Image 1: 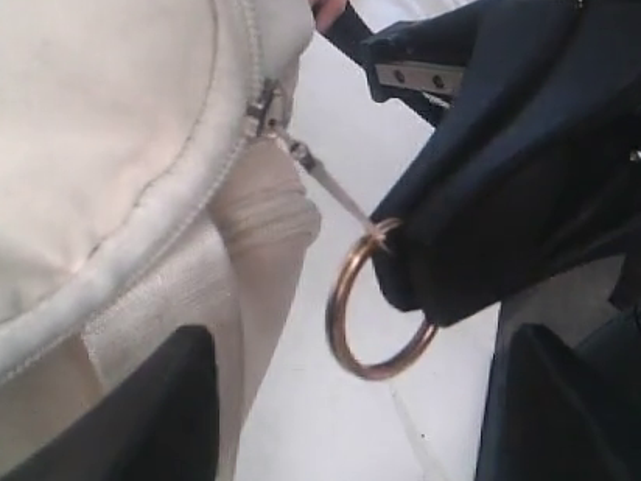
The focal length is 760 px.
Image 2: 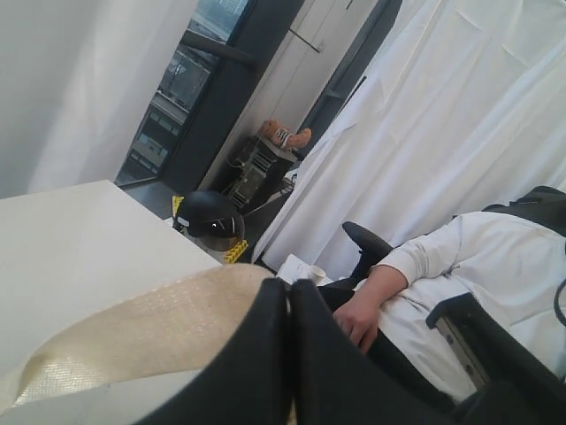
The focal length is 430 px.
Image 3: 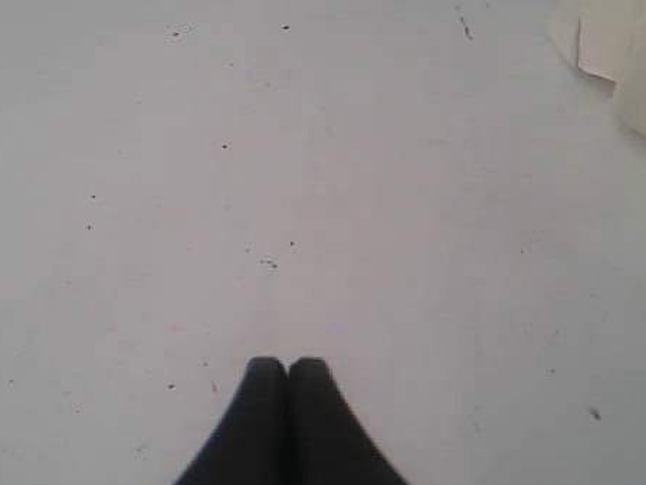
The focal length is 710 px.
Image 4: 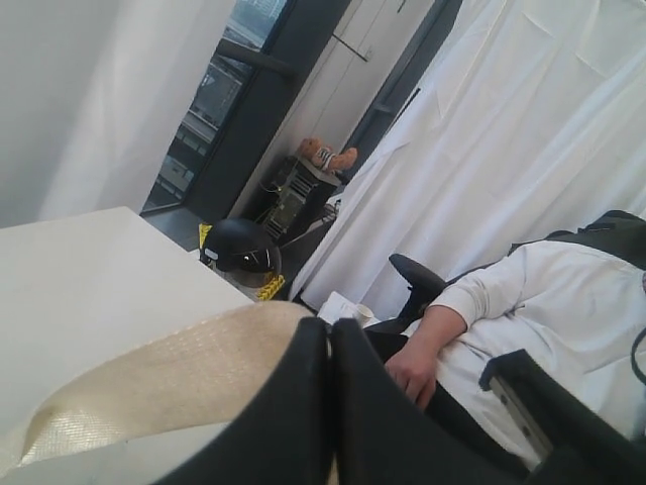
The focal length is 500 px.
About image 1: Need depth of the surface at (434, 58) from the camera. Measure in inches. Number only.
8.3
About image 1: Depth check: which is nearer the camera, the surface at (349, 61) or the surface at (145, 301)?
surface at (145, 301)
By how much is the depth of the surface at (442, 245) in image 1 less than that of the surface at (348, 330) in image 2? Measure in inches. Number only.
27.3
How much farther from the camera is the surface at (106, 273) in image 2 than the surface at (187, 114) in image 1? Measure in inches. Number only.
13.1
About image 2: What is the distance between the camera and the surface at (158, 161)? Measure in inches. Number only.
92.9
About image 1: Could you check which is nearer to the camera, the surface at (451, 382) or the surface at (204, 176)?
surface at (204, 176)
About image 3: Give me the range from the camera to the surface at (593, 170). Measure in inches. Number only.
12.6
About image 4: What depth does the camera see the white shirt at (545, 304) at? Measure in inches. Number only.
38.8
